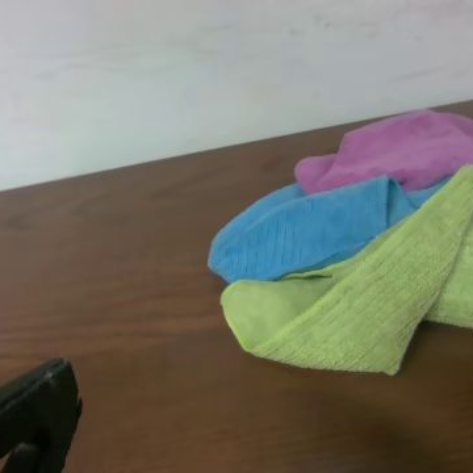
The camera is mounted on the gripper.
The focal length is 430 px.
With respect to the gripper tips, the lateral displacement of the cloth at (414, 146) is 14 centimeters right.
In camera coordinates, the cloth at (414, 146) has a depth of 43 centimeters.
